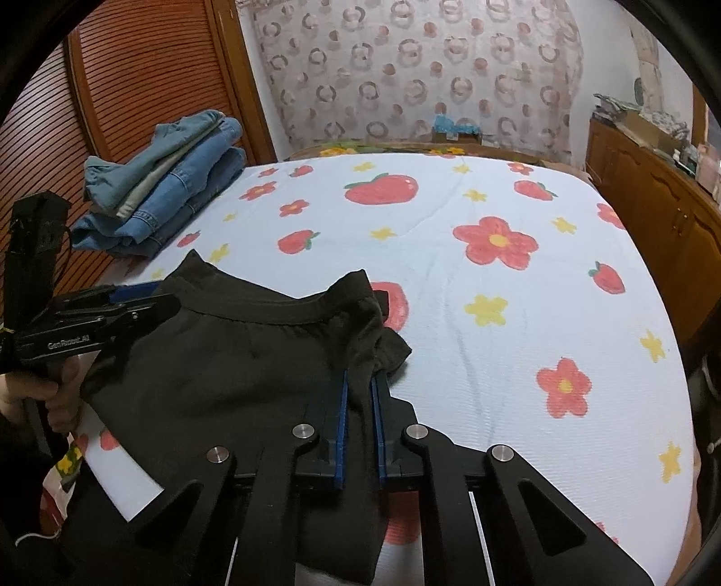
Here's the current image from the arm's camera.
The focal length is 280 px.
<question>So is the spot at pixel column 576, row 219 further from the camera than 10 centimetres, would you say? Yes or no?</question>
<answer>Yes</answer>
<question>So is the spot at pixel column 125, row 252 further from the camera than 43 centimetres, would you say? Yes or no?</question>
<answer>No</answer>
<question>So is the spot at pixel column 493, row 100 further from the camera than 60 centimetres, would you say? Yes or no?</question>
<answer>Yes</answer>
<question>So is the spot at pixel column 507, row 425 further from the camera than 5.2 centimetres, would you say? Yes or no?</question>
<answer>Yes</answer>
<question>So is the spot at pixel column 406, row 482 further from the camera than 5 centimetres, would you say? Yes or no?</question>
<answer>Yes</answer>
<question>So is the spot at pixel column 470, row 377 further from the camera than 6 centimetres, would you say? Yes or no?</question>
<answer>Yes</answer>
